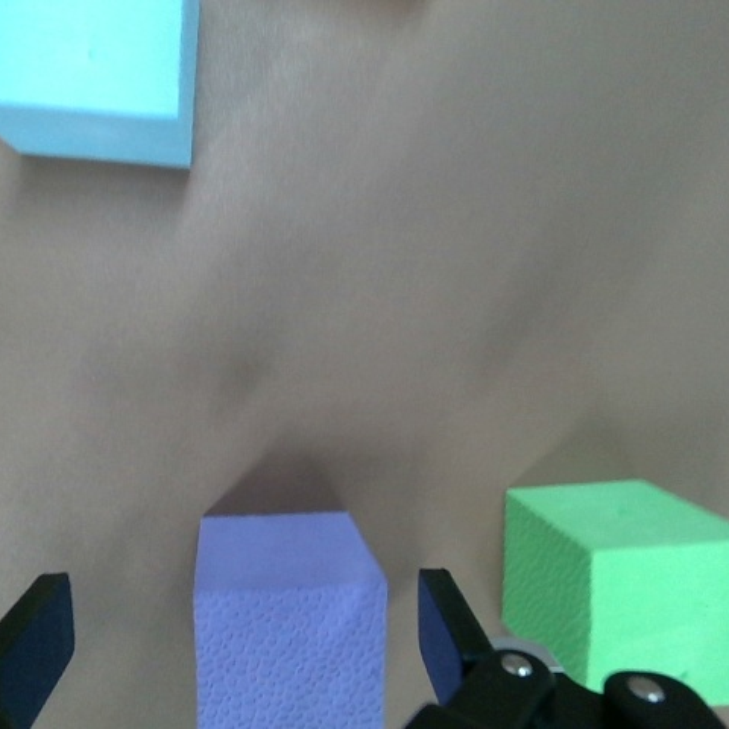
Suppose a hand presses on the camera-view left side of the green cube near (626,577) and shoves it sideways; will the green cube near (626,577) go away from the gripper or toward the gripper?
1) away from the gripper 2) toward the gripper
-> 1)
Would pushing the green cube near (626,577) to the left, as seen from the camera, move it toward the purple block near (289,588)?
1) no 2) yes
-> 2)
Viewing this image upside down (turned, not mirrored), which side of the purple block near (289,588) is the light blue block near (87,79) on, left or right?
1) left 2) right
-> 2)
